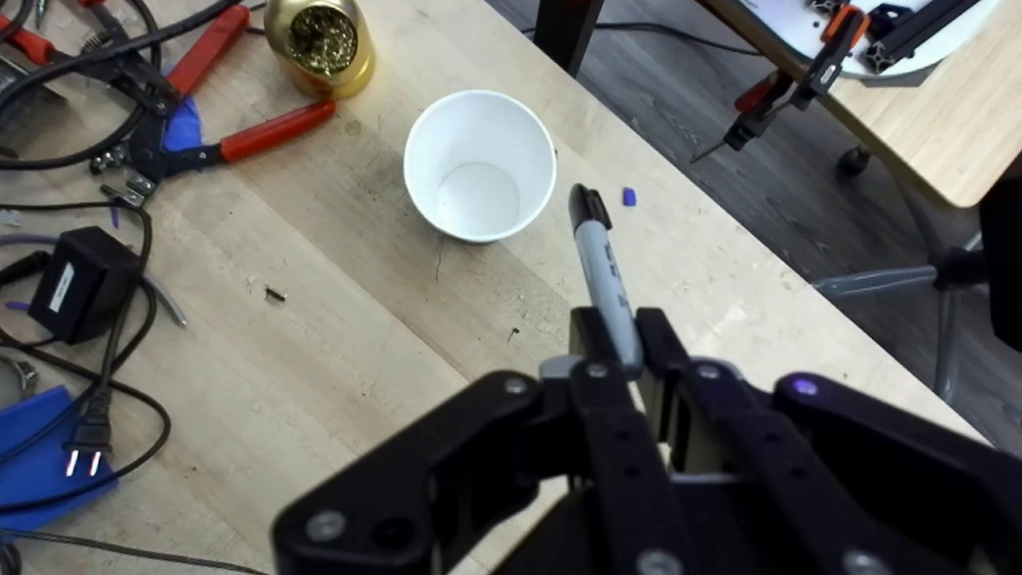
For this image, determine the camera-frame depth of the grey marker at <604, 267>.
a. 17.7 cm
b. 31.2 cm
a.
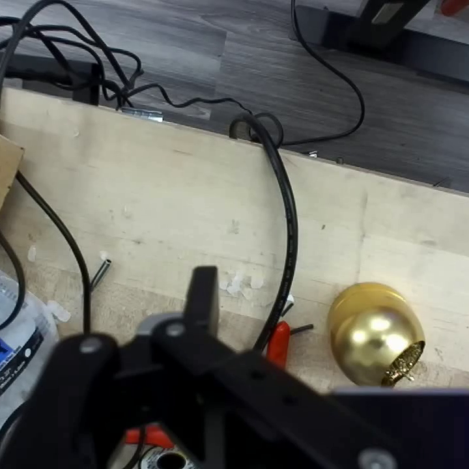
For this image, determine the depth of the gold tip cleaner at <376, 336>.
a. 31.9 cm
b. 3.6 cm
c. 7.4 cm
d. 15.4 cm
a.
